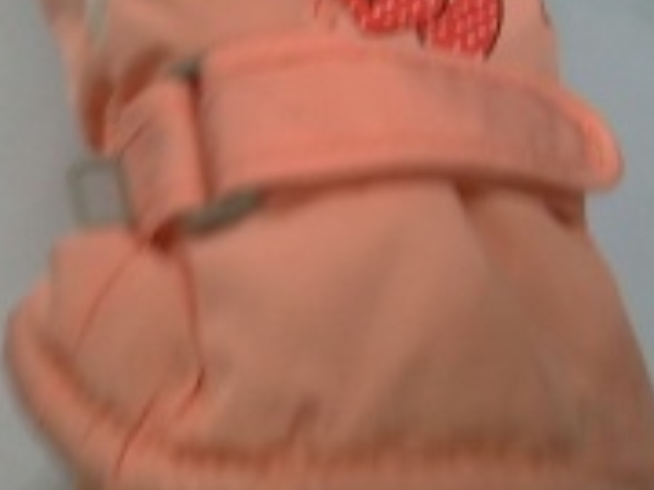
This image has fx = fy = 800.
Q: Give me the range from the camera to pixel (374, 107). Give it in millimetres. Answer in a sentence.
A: Pixel (374, 107) sits 105 mm from the camera.
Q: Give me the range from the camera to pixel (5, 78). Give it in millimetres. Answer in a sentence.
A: Pixel (5, 78) sits 195 mm from the camera.
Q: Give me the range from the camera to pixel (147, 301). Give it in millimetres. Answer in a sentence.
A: Pixel (147, 301) sits 102 mm from the camera.
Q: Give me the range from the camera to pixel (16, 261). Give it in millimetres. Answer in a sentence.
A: Pixel (16, 261) sits 182 mm from the camera.
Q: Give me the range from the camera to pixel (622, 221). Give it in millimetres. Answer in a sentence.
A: Pixel (622, 221) sits 216 mm from the camera.
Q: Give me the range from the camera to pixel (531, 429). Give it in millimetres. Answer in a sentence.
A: Pixel (531, 429) sits 99 mm from the camera.
